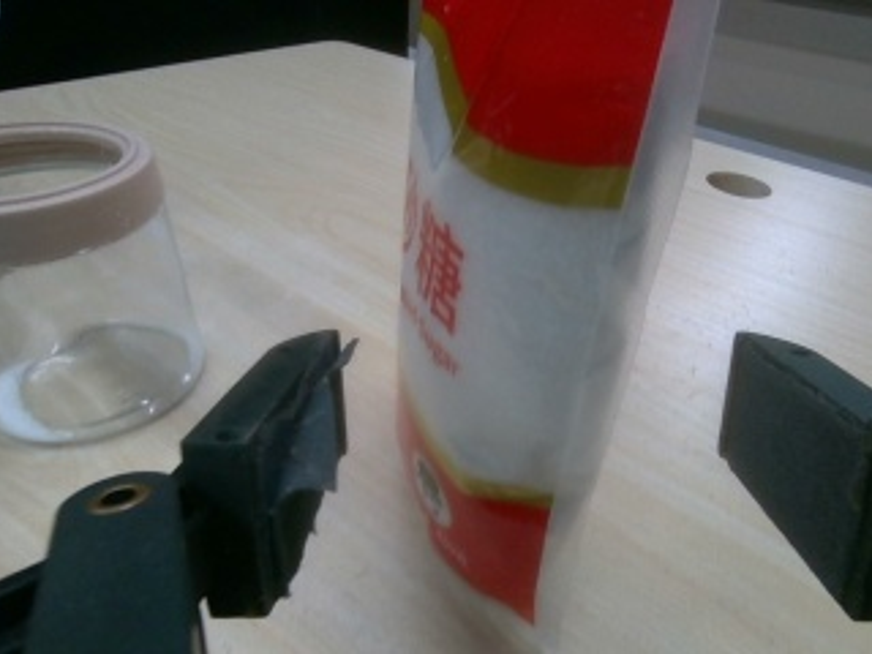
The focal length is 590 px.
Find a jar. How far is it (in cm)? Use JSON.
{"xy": [44, 268], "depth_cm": 17.1}
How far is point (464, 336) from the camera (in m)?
0.12
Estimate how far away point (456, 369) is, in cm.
12.8
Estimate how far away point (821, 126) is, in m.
1.05
